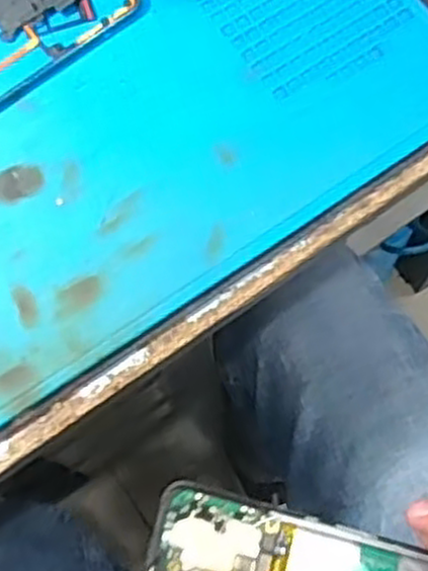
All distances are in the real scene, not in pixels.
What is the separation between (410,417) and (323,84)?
8.26 inches

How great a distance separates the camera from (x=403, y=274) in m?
1.06

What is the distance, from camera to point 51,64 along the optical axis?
35.0 cm

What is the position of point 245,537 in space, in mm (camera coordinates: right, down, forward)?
(12, 97, 303)

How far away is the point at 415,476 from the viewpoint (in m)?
0.45

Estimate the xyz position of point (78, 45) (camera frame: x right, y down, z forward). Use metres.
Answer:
(-0.062, -0.109, 0.354)

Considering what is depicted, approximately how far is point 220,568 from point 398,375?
0.690 feet

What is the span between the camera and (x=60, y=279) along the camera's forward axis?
0.32m

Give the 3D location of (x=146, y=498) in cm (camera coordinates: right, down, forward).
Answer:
(-8.6, 27.0, 99.8)

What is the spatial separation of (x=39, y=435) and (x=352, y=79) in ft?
0.67

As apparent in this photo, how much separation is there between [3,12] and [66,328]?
0.15 m

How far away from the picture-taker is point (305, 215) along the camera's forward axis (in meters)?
0.33

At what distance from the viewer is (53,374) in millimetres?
310

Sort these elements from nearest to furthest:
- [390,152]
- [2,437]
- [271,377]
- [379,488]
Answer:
1. [2,437]
2. [390,152]
3. [379,488]
4. [271,377]

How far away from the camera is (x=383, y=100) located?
1.133ft

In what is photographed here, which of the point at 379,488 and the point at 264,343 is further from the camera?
the point at 264,343

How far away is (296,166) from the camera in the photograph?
33.6cm

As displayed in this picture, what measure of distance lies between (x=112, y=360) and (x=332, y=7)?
19.2 cm

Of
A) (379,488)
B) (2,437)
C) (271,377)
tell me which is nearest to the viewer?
(2,437)

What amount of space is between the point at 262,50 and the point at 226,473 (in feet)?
2.49

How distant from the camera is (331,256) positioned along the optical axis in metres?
0.52

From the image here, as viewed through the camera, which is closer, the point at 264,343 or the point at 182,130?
the point at 182,130

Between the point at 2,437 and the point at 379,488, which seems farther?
the point at 379,488
